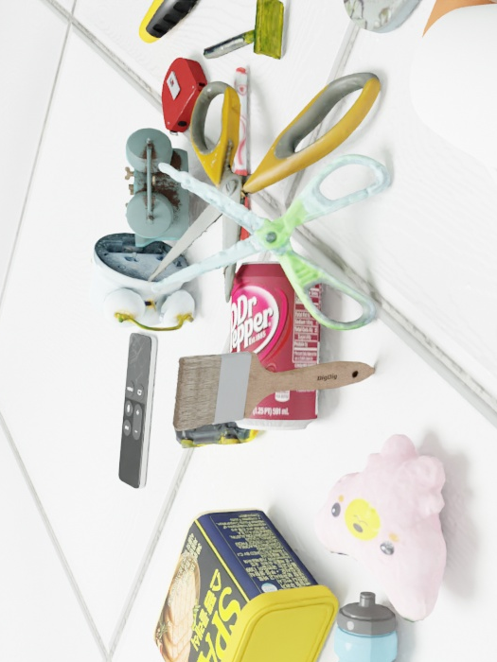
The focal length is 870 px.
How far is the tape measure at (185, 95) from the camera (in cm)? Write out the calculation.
Edge pixels: (193, 60), (165, 128)
Actual size across the line of sight ≈ 6.6 cm
Size in pixels = √((193 − 165)² + (128 − 60)²) = 74 px
Distance = focal length × actual size / size in pixels = 870 × 6.6 / 74 = 77.6 cm
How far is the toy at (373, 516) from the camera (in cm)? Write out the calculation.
Edge pixels: (404, 435), (405, 619)
Actual size across the line of sight ≈ 11.0 cm
Size in pixels = √((405 − 404)² + (619 − 435)²) = 184 px
Distance = focal length × actual size / size in pixels = 870 × 11.0 / 184 = 52.0 cm
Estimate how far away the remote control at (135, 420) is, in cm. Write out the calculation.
Edge pixels: (143, 333), (131, 486)
Actual size across the line of sight ≈ 14.7 cm
Size in pixels = √((143 − 131)² + (486 − 333)²) = 153 px
Distance = focal length × actual size / size in pixels = 870 × 14.7 / 153 = 83.6 cm
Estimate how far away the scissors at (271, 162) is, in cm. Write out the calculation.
Edge pixels: (157, 168), (379, 82)
Actual size across the line of sight ≈ 17.2 cm
Size in pixels = √((379 − 157)² + (168 − 82)²) = 238 px
Distance = focal length × actual size / size in pixels = 870 × 17.2 / 238 = 62.9 cm
